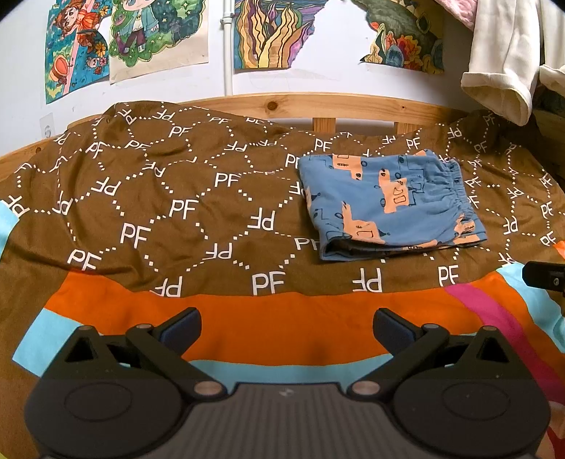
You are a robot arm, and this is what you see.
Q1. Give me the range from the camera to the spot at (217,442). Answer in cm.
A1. 3.9 cm.

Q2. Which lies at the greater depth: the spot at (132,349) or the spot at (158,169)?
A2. The spot at (158,169).

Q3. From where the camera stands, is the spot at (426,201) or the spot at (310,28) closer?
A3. The spot at (426,201).

